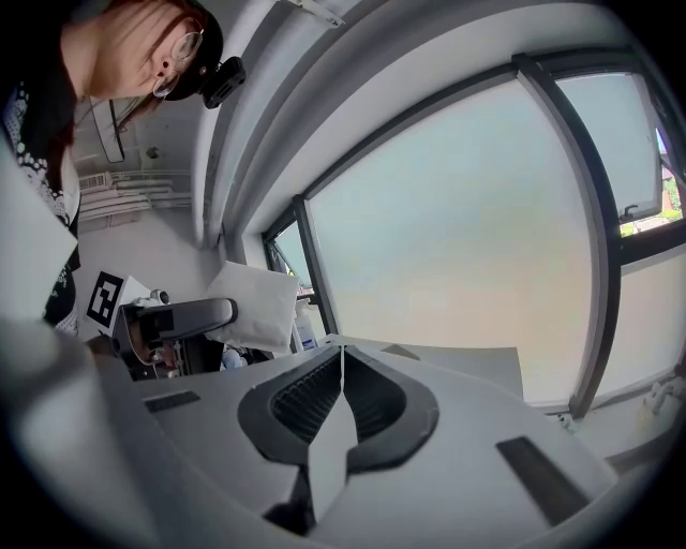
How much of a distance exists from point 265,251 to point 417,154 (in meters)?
1.773

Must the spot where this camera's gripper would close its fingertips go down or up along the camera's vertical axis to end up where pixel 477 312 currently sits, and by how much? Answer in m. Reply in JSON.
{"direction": "down", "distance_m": 0.137}

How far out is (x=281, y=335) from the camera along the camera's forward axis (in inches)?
6.16

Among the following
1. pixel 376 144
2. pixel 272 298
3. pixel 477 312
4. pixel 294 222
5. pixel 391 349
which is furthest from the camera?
pixel 294 222

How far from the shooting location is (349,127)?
63.2 cm

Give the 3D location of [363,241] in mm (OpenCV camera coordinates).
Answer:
(121, -190, 1000)

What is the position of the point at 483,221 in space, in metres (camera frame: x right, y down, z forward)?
(0.587, -0.214, 0.543)

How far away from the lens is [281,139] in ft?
2.637

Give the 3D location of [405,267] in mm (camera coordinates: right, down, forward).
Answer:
(332, -25, 848)

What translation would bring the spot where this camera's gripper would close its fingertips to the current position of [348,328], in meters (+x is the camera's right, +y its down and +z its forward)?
(0.041, 0.399, 1.143)

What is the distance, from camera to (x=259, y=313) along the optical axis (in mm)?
155

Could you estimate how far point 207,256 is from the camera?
6.745ft

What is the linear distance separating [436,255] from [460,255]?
0.364ft

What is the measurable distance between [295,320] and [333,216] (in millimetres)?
801

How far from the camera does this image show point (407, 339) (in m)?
0.912

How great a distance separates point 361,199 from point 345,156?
0.952 ft

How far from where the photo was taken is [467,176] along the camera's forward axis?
543mm

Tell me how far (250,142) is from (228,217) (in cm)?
111.7

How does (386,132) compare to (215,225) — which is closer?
(386,132)

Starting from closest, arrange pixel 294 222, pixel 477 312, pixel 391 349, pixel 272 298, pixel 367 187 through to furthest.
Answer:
1. pixel 272 298
2. pixel 391 349
3. pixel 477 312
4. pixel 367 187
5. pixel 294 222

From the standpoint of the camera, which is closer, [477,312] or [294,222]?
[477,312]

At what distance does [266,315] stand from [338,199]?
1.067 meters

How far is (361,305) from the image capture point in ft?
3.639

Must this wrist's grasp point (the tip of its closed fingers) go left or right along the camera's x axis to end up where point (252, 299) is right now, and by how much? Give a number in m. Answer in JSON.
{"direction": "left", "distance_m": 0.091}

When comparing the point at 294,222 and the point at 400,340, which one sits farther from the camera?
the point at 294,222

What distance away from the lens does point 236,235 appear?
182.3 cm

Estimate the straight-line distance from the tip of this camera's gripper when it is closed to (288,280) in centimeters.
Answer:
11.5
